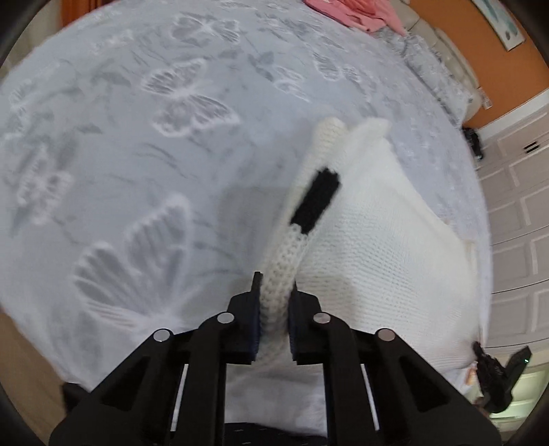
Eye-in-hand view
Taking depth into account, the butterfly bedspread at [137, 144] and the white knitted sweater at [384, 247] are 22.7 cm apart.
As for the butterfly bedspread at [137, 144] and the white knitted sweater at [384, 247], the farther away is the white knitted sweater.
The camera sees the spot at [240, 138] at a depth of 17.3 cm.
Of the spot at [381, 300] and the spot at [108, 317], the more remote from the camera is the spot at [381, 300].
Checking the spot at [373, 198] against the spot at [231, 337], the one with less depth is the spot at [231, 337].
